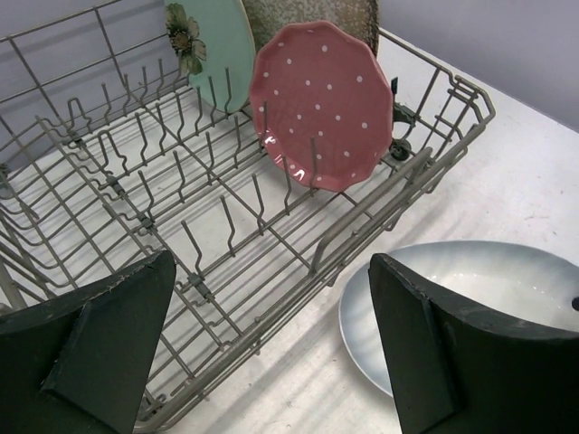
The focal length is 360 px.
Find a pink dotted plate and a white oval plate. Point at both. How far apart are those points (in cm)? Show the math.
Pink dotted plate: pixel (320, 94), depth ~ 41.0 cm
White oval plate: pixel (534, 285), depth ~ 44.2 cm
Offset across the image ~ 35.5 cm
Depth offset = 44.2 - 41.0 = 3.2 cm
Distance = sqrt(offset across the image**2 + depth offset**2) = sqrt(35.5**2 + 3.2**2) = 35.6 cm
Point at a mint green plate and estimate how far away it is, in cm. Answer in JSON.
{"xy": [210, 35], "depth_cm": 48.8}
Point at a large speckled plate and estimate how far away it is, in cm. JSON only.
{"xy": [355, 17], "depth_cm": 37.0}
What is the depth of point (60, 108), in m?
0.505
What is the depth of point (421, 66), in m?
0.687
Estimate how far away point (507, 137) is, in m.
0.585
